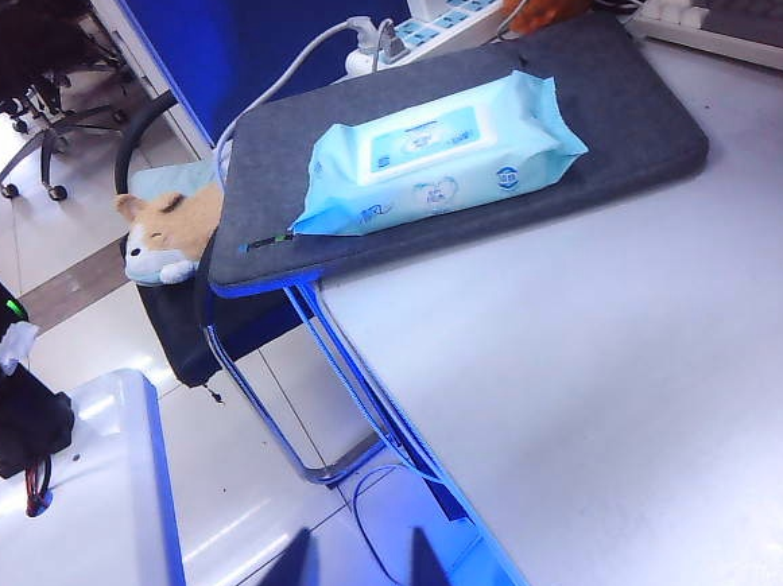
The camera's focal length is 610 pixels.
Does the pale blue wipes pack at (487, 143) appear on the right-hand side relative to the gripper? Answer: yes
In the direction the fingers point, how far is the pale blue wipes pack at (487, 143) ahead of the jaws? Tell me briefly. Answer: About 398 mm.
